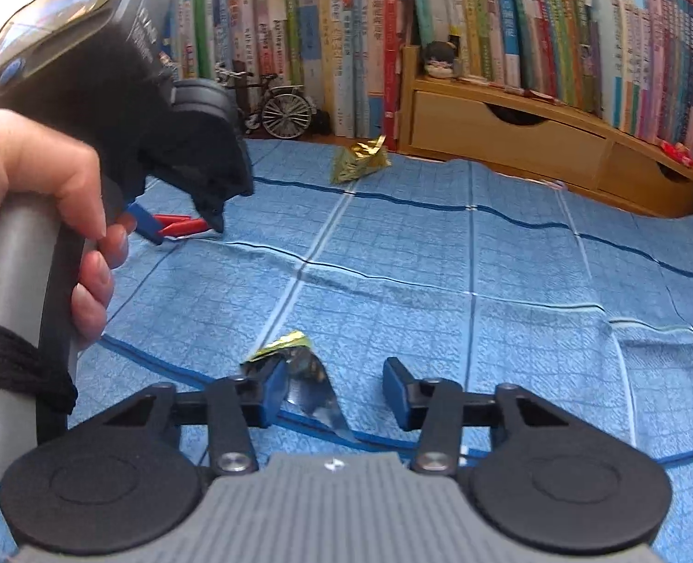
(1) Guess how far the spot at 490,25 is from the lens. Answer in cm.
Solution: 30.2 centimetres
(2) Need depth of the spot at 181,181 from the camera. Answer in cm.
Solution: 16.1 centimetres
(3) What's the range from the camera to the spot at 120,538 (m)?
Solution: 0.031 metres
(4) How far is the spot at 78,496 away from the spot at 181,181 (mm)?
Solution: 159 millimetres
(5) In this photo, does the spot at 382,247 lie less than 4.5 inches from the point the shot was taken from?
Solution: no
